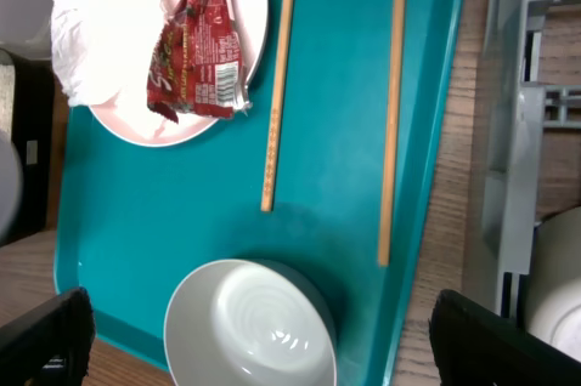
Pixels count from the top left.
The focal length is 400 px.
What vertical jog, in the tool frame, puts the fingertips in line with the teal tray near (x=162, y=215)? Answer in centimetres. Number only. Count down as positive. 10.2
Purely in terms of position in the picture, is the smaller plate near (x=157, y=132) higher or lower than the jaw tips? Higher
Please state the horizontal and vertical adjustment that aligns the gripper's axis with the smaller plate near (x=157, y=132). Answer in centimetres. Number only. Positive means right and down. (-8.3, 3.6)
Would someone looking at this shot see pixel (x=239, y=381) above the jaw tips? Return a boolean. False
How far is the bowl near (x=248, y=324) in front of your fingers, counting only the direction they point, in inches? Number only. 5.7
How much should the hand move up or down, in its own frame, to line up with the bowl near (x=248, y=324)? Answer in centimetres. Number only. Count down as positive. 15.6
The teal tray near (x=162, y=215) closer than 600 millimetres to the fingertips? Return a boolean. True
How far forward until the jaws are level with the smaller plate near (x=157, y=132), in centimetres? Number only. 22.5
